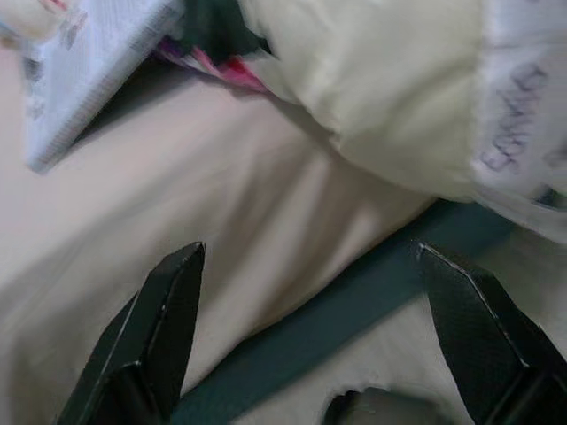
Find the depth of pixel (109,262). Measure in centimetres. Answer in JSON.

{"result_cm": 23.5}

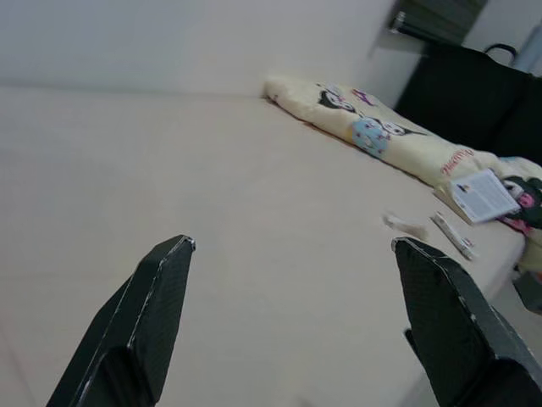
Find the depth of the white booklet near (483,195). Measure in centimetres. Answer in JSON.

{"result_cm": 97.6}

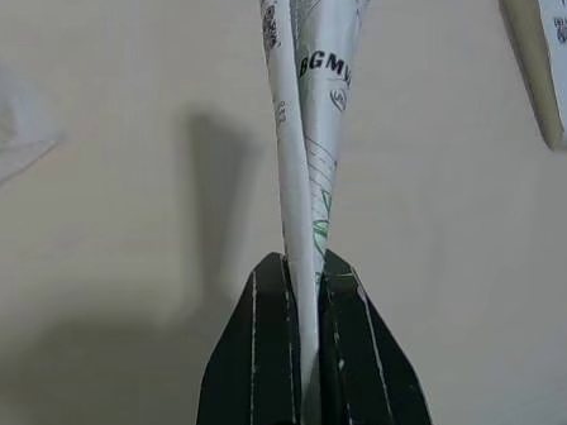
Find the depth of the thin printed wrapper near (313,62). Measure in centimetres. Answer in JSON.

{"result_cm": 9.7}

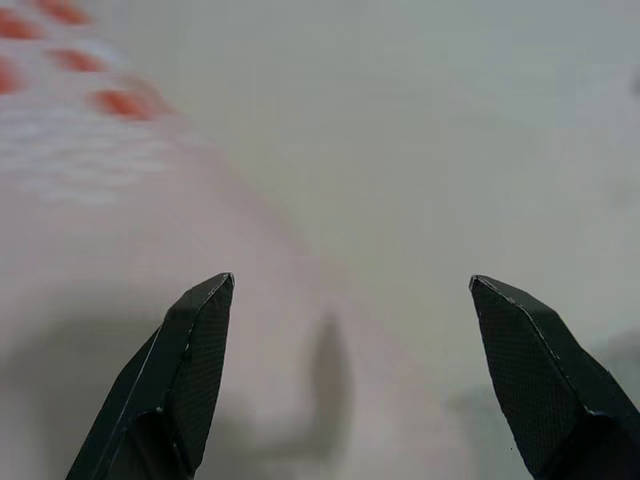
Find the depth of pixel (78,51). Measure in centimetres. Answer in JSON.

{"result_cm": 21.3}

